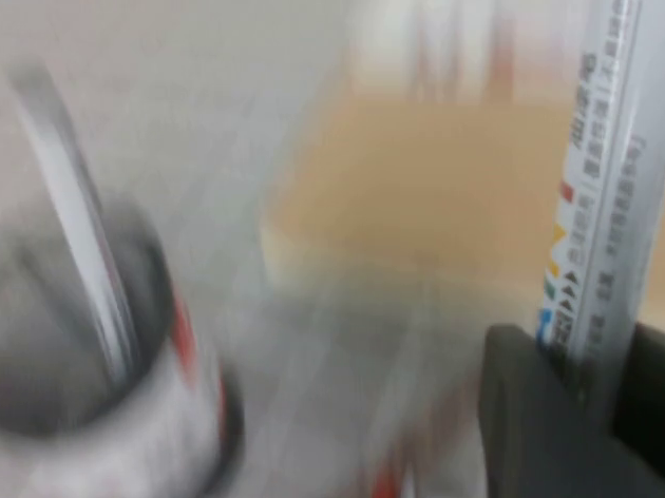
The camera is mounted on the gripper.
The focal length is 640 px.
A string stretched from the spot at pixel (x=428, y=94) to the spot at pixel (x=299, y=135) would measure 97 mm.
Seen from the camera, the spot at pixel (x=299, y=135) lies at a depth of 450 mm.
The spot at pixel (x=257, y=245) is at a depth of 389 mm.
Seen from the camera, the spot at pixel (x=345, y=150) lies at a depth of 383 mm.
